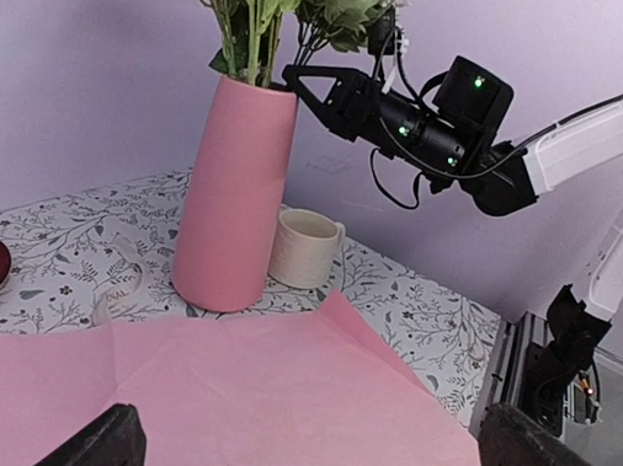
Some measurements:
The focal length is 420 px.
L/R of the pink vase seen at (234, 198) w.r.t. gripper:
Left
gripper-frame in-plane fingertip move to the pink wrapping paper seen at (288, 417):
2.3 cm left, 25.4 cm down
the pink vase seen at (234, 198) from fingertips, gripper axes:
8.2 cm left, 8.0 cm down, 34.3 cm forward
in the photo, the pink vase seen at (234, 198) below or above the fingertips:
Above
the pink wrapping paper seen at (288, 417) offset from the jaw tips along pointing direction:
20.1 cm
